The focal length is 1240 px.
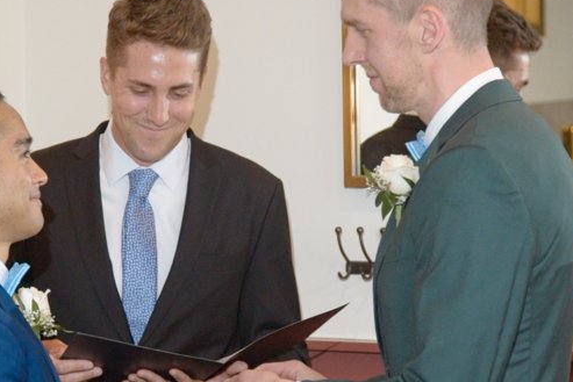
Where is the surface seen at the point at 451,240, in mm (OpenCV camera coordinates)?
(261, 79, 1959)

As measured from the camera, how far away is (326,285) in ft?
13.2

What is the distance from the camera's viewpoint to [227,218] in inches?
120

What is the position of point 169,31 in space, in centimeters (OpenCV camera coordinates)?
(-29, -39, 305)

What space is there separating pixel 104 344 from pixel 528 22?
70.7 inches

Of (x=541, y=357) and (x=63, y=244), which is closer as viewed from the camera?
(x=541, y=357)

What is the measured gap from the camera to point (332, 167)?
403 centimetres

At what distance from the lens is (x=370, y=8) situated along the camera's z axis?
226 cm

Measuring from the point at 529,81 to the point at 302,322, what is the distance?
143 cm

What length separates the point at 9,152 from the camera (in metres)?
2.28

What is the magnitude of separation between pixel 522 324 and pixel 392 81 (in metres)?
0.51

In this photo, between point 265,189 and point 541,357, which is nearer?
point 541,357

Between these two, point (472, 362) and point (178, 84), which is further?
point (178, 84)

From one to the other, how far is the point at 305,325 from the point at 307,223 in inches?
58.3

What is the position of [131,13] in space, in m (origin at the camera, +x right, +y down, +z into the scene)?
(-0.39, -0.44, 3.09)

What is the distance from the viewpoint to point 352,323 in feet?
13.1

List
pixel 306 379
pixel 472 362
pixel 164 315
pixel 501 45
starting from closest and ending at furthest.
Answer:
pixel 472 362 < pixel 306 379 < pixel 164 315 < pixel 501 45

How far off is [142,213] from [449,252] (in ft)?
4.10

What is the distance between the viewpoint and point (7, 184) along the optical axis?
2262mm

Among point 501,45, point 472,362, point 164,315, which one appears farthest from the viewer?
point 501,45

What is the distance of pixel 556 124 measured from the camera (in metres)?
3.63

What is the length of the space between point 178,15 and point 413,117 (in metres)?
1.06

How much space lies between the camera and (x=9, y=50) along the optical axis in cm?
444
